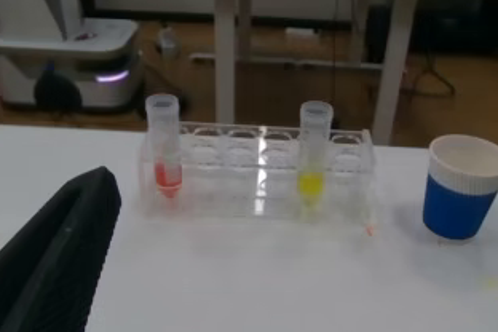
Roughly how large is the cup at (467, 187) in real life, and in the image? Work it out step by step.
Real size ≈ 10.3 cm
Edge pixels: (462, 238), (472, 138)
Size in pixels = √((472 − 462)² + (238 − 138)²) = 100 px
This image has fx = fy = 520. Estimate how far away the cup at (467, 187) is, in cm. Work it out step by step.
Depth = focal length × real size ÷ size in pixels = 520 × 10.3 ÷ 100 = 53.6 cm
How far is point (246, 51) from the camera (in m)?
2.795
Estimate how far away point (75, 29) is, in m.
2.227
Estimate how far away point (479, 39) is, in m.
3.046
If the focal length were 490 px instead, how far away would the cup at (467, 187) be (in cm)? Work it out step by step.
Depth = focal length × real size ÷ size in pixels = 490 × 10.3 ÷ 100 = 50.5 cm
